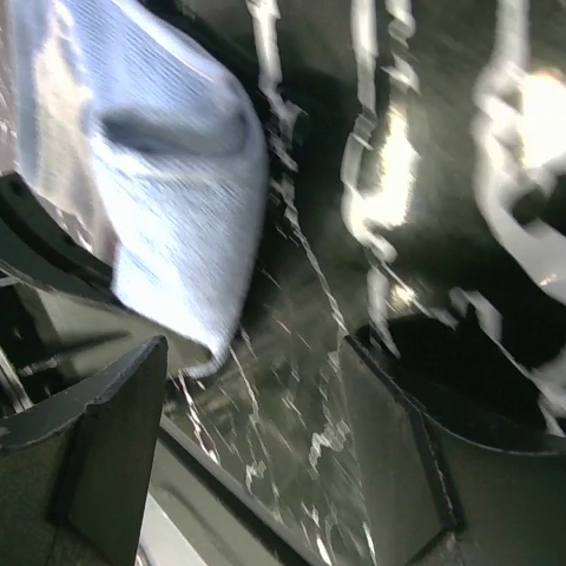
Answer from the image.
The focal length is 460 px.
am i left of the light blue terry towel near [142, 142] no
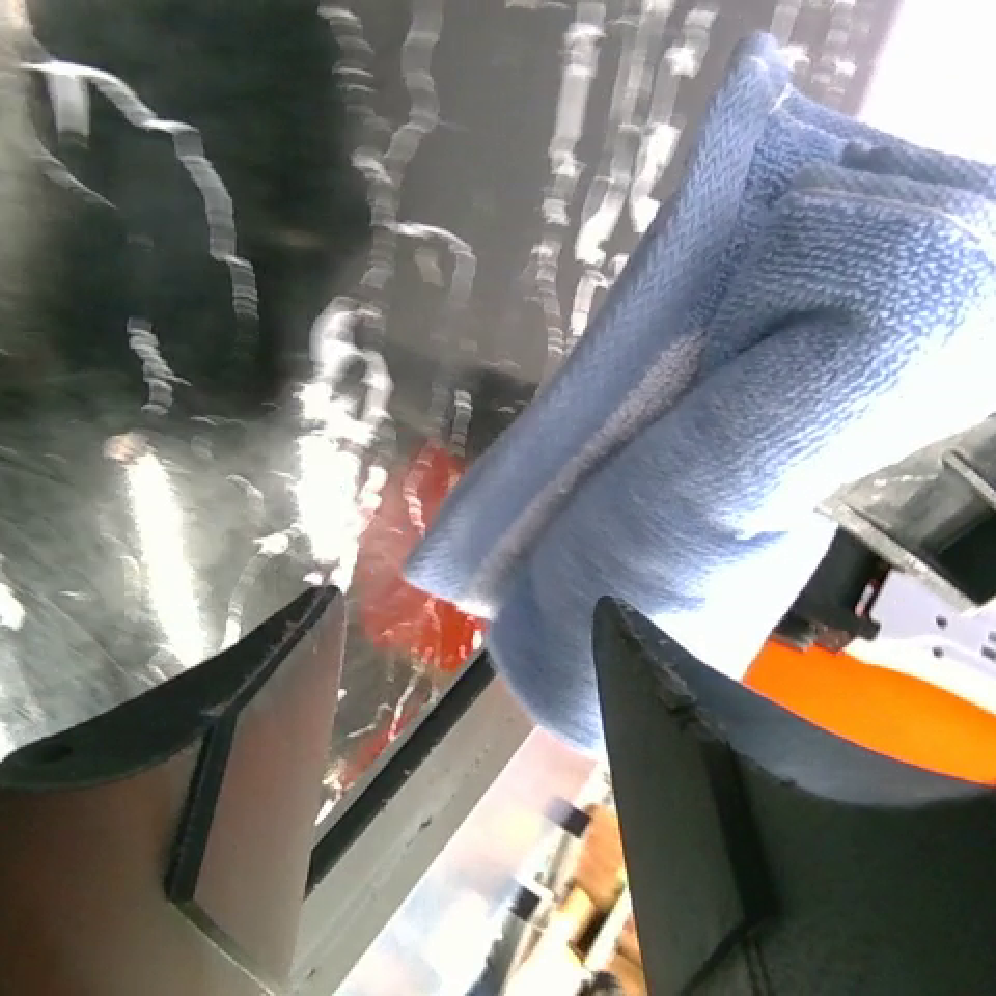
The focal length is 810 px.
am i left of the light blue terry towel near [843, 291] yes
